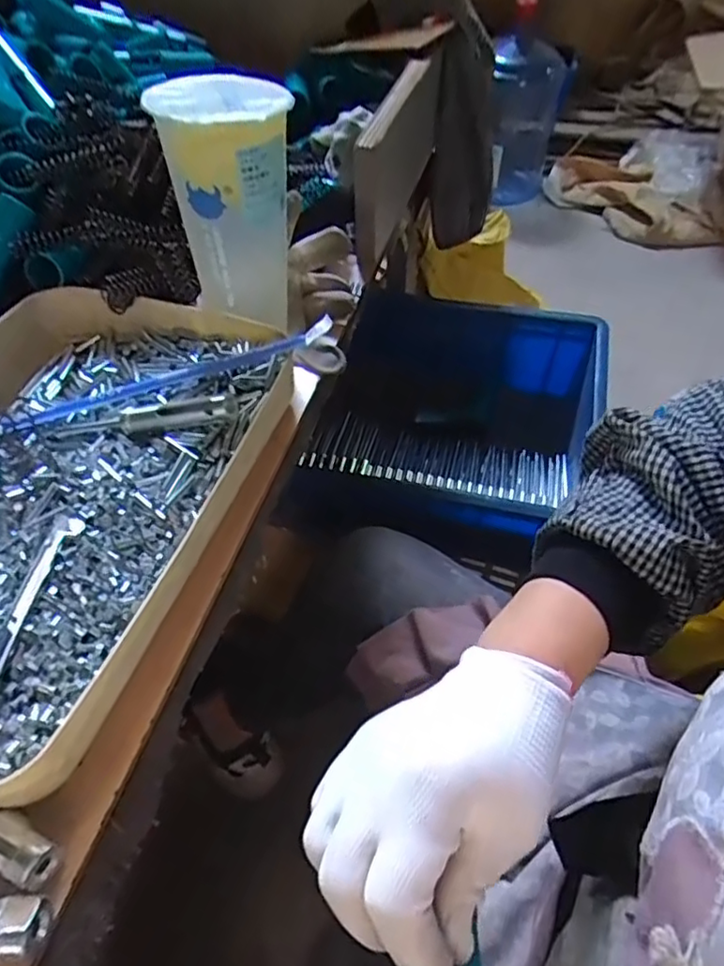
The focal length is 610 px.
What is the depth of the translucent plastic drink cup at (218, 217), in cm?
41.0
